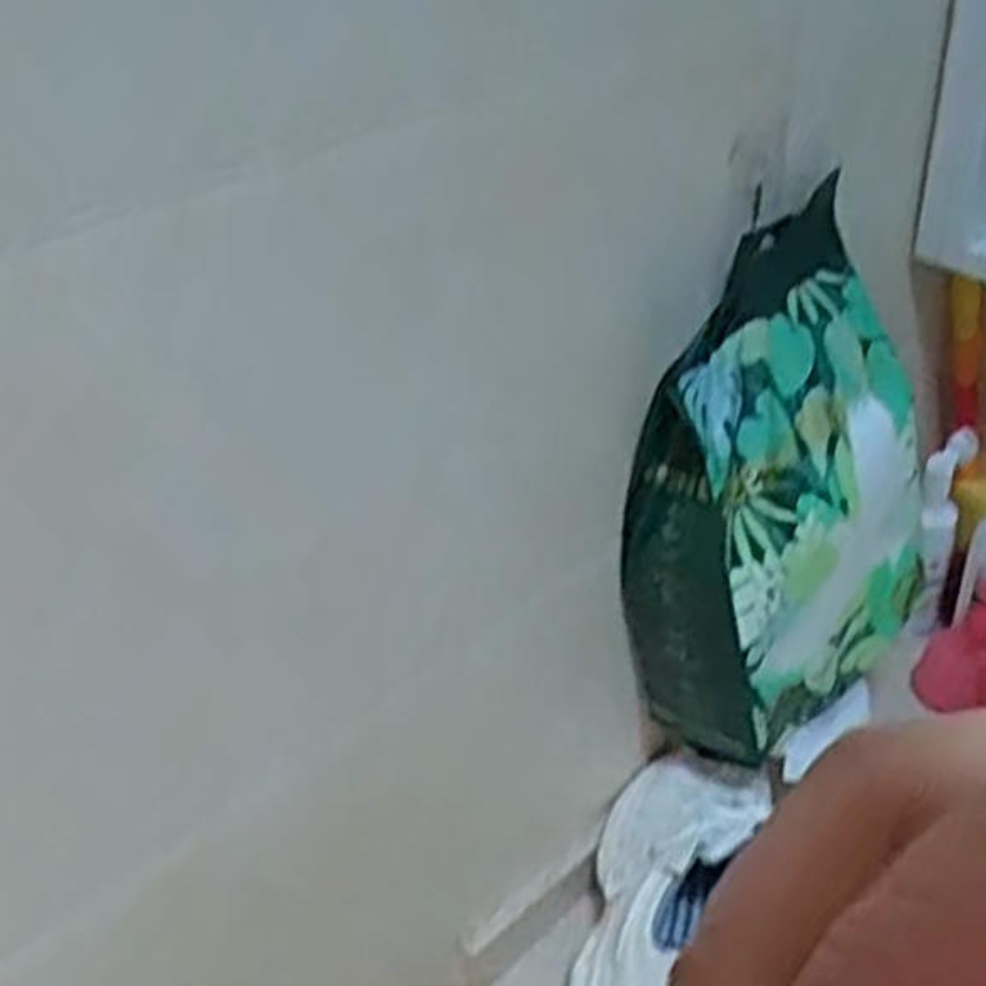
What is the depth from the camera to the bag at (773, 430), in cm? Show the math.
Edge pixels: (750, 227), (769, 755)
Physical size across the view ≈ 33.4 cm
Size in pixels = √((769 - 750)² + (755 - 227)²) = 528 px
Focal length ≈ 1290 px
Depth = focal length · physical size / size in pixels = 1290 · 33.4 / 528 = 81.6 cm
